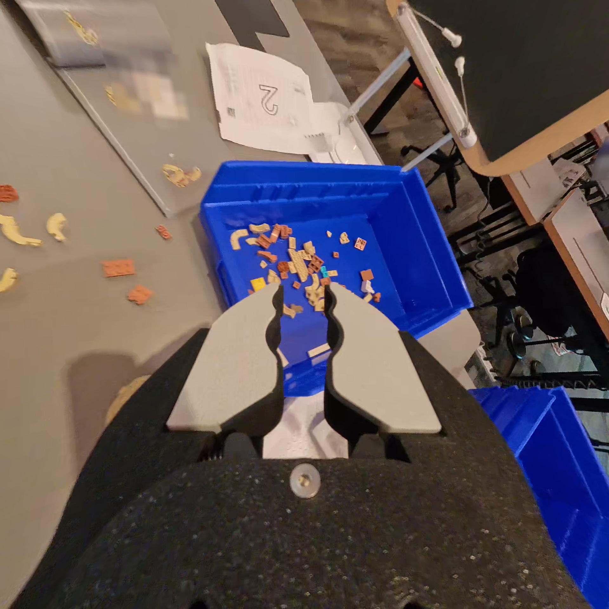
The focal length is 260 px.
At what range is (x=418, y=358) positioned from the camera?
83mm

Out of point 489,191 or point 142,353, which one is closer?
point 142,353

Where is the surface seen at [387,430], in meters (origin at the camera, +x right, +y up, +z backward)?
(0.020, -0.031, -0.063)

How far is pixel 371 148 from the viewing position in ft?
1.626

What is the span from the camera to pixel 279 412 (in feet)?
0.245

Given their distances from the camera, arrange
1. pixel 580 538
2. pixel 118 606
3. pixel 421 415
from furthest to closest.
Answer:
pixel 580 538, pixel 421 415, pixel 118 606

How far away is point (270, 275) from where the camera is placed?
1.053ft

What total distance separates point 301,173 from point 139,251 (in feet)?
0.617

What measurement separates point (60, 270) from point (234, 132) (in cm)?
27.3

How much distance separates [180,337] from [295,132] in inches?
14.23

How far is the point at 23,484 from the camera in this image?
0.615 feet

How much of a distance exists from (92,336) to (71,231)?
10.3cm

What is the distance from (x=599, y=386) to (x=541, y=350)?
119.4 centimetres

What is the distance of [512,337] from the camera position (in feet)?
7.013

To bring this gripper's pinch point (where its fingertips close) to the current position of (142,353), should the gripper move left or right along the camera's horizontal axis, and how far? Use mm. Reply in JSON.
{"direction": "left", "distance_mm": 154}

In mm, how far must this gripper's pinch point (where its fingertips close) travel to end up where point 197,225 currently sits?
217

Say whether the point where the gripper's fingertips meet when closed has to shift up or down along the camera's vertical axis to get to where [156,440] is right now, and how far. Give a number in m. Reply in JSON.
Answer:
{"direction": "down", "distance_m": 0.041}

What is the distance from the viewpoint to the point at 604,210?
1649 millimetres

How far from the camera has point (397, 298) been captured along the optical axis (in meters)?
0.426

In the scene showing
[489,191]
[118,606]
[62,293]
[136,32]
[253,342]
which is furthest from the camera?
[489,191]

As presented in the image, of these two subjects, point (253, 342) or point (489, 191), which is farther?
point (489, 191)

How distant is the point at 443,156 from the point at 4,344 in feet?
8.601

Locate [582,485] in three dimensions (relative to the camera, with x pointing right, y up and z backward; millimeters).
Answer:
(418, -272, -384)

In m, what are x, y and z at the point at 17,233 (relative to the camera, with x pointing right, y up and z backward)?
(-0.243, 0.060, -0.216)

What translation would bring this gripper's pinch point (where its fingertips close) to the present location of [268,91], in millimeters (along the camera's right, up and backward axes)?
(-55, 314, -244)

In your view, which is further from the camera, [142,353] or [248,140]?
[248,140]

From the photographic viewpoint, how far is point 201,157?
0.322 m
